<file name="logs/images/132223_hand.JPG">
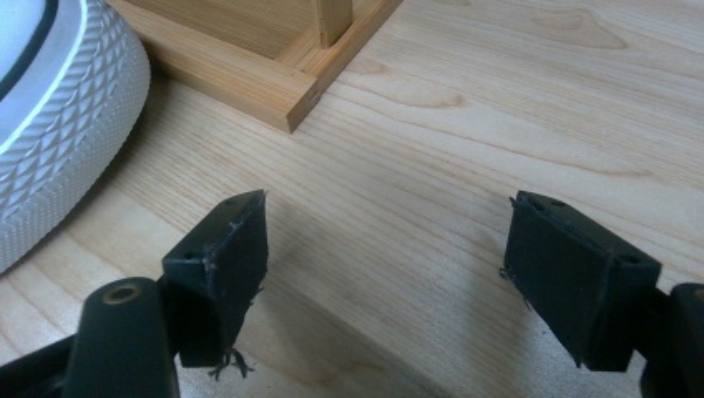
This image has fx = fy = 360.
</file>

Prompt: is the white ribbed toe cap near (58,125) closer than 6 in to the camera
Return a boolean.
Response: true

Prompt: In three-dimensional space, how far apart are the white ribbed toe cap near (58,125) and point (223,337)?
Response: approx. 3.1 in

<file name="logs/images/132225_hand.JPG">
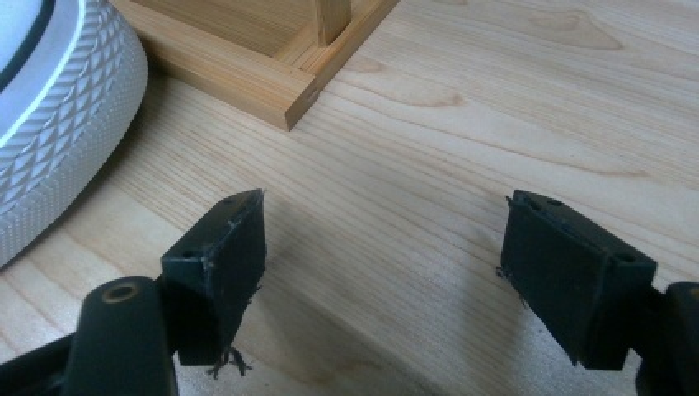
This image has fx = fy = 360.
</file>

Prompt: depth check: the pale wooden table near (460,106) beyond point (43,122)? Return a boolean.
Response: true

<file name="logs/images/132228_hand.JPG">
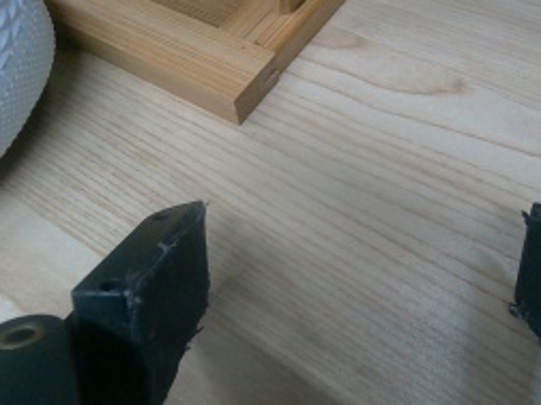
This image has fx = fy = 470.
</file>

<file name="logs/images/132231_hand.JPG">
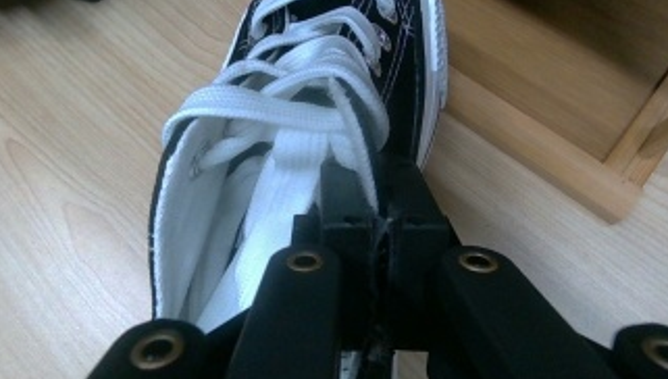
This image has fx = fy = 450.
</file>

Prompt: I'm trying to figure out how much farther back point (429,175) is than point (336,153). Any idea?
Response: approx. 4.8 in

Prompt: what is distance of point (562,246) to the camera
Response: approx. 8.8 in

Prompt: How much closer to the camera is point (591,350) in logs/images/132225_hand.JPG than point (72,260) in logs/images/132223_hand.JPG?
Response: 1.7 in

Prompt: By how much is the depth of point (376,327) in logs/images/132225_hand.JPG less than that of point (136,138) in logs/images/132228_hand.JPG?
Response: 1.4 in

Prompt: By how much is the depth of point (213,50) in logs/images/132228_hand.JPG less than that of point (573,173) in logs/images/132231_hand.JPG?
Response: 3.7 in

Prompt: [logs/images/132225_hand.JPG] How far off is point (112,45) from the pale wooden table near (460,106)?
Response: approx. 4.6 in

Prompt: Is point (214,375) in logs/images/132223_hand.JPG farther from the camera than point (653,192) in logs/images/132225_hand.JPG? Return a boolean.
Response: false

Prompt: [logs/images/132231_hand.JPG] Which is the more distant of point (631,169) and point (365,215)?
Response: point (631,169)

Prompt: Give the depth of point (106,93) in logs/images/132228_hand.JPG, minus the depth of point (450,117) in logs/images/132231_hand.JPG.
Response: -4.2 in

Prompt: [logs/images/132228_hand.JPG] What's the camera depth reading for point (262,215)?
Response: approx. 4.5 in

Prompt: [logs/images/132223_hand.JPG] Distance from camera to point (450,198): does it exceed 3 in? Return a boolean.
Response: true

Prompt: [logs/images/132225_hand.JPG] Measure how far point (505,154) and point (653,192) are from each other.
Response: approx. 1.9 in

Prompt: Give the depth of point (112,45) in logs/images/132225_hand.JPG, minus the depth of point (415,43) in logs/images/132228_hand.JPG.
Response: -1.3 in

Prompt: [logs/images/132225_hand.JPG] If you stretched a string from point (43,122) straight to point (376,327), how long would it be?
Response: approx. 4.1 in

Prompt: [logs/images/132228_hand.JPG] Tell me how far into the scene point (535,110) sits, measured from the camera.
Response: approx. 4.9 in

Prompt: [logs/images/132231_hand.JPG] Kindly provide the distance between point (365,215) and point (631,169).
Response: approx. 7.7 in

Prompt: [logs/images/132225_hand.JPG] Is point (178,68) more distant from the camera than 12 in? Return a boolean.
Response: false

